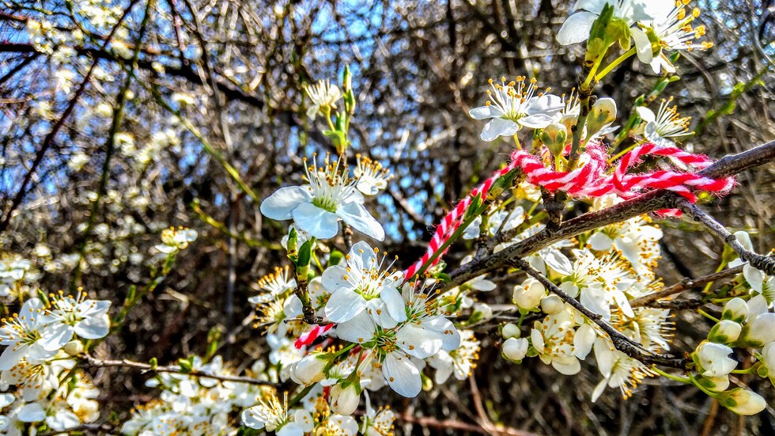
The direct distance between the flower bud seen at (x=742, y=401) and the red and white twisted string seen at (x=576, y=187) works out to 0.047 m.
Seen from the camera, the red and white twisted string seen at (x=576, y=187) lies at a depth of 0.104 m.
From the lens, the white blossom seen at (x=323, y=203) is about 0.123 m away.
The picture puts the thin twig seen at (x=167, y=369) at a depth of 0.149 m.
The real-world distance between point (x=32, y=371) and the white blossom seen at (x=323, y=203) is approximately 0.090 m.
